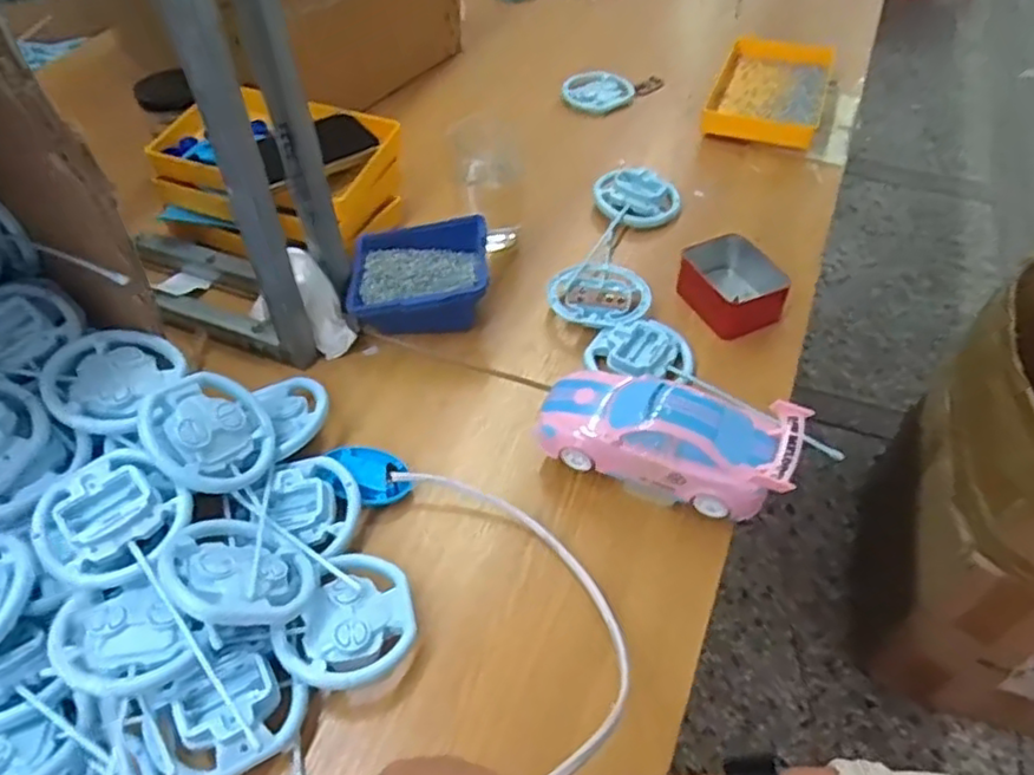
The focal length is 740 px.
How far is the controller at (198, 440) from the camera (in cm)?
57.0
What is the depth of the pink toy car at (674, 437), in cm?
58.3
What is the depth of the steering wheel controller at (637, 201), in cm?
84.3
